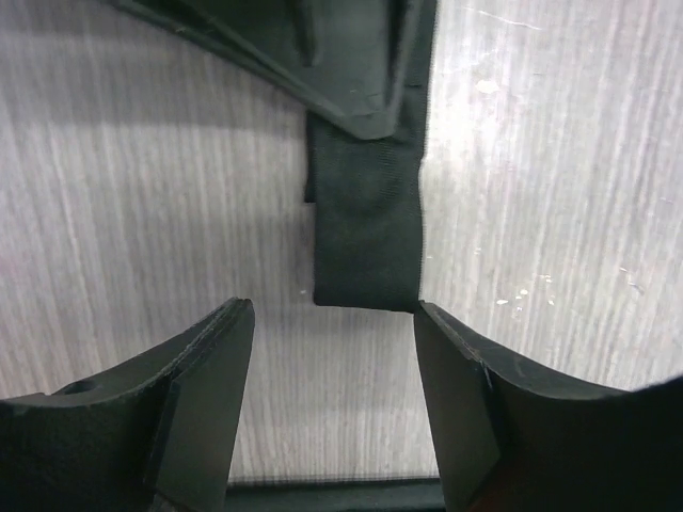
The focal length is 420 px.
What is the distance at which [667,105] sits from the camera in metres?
0.146

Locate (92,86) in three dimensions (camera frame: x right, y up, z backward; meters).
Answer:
(-0.079, 0.054, -0.132)

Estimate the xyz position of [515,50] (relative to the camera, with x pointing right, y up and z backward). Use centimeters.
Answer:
(5.7, 6.9, -13.7)

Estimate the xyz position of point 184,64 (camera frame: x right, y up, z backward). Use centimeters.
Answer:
(-5.0, 6.1, -13.1)

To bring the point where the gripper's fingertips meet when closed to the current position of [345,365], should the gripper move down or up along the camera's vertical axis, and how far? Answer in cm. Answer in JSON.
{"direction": "down", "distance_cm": 2.5}

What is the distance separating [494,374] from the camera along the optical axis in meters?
0.081

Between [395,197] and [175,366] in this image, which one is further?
[395,197]

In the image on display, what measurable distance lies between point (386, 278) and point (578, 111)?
8.9 centimetres

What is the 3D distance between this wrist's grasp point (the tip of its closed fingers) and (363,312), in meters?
0.018

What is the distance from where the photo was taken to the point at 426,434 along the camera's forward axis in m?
0.183

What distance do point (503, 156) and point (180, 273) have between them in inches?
4.86

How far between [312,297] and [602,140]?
12.0 centimetres

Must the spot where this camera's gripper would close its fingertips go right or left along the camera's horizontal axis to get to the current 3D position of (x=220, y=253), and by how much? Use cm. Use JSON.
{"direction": "left", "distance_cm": 4.1}

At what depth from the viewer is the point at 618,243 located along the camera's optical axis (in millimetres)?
162

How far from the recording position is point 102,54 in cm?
12.9

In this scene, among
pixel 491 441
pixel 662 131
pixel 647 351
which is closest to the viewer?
pixel 491 441

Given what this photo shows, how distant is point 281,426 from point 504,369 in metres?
0.120

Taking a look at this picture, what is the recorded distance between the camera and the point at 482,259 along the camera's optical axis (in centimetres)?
15.9

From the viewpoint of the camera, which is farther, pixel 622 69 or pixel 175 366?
pixel 622 69

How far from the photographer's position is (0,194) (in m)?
0.140

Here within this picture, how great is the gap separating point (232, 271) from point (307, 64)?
8.0 cm

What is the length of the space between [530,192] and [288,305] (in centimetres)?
9.9

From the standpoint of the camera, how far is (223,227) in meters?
0.149

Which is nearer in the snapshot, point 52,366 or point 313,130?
point 313,130

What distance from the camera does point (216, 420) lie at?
10.6cm

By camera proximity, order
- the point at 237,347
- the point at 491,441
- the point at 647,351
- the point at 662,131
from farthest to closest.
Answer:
the point at 647,351, the point at 662,131, the point at 237,347, the point at 491,441

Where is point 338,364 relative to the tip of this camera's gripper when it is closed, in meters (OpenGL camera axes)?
(0.002, -0.024, -0.020)
